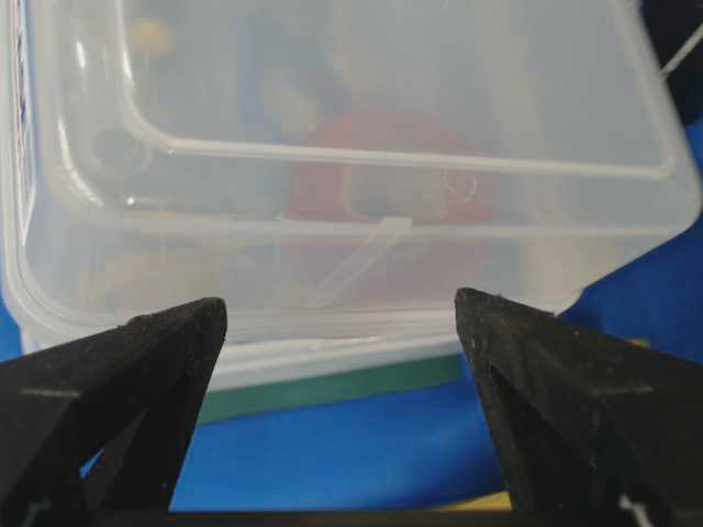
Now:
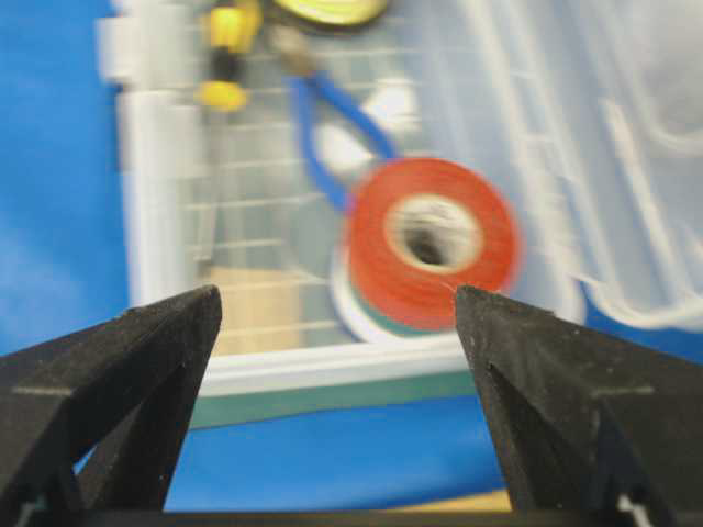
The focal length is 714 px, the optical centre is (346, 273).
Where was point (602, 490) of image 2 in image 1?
on the gripper
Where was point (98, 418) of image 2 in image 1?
on the gripper
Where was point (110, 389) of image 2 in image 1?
on the gripper
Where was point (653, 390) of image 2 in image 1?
on the gripper
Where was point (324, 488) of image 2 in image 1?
out of view
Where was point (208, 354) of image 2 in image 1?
on the gripper
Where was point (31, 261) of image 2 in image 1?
out of view
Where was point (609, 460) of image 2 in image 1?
on the gripper
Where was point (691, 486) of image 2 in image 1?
on the gripper
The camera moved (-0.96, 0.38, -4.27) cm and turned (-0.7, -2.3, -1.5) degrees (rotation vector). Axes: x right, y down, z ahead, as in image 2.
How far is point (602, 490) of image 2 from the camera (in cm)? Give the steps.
Match in image 1: it moves with the camera, so can't triangulate
Depth by eye ≈ 8.8 cm
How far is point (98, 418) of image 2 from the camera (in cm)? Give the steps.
Match in image 1: it moves with the camera, so can't triangulate
Depth by eye ≈ 9.5 cm
